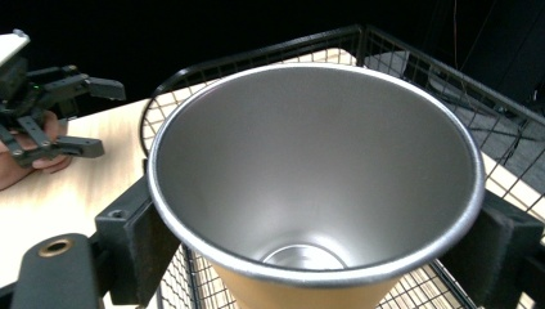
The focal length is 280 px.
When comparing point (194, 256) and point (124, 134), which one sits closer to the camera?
point (194, 256)

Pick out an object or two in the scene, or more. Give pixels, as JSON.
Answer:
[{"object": "cup", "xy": [315, 174]}]

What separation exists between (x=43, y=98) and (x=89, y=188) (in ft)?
0.380

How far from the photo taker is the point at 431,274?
24.0cm

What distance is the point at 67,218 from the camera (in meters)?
0.319

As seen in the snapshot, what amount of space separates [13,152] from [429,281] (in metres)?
0.396

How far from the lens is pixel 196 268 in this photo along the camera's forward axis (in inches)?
10.27

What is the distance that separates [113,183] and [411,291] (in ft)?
1.140

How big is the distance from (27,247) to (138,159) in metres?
0.147

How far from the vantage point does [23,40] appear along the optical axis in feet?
0.920

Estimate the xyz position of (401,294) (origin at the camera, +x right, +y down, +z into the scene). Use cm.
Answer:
(10.8, 11.7, 23.1)

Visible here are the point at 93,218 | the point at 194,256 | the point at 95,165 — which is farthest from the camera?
the point at 95,165

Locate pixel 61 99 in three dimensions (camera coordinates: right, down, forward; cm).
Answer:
(-25.3, -6.5, 33.2)

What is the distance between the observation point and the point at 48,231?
12.15 inches

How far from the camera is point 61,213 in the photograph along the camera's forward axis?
12.80 inches

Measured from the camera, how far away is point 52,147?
28.4cm

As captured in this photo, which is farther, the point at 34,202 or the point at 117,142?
the point at 117,142

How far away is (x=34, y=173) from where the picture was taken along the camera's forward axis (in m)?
0.376
